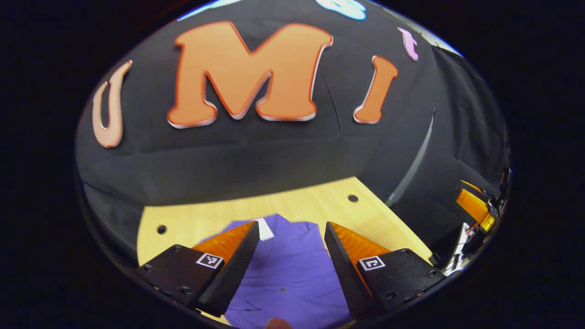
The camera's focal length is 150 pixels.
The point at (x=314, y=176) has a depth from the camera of 0.62 m.
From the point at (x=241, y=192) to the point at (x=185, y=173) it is 0.23 m.
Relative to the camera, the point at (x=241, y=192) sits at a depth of 0.53 m.
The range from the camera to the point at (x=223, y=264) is 0.06 m.
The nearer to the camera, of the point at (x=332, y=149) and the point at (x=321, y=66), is the point at (x=321, y=66).
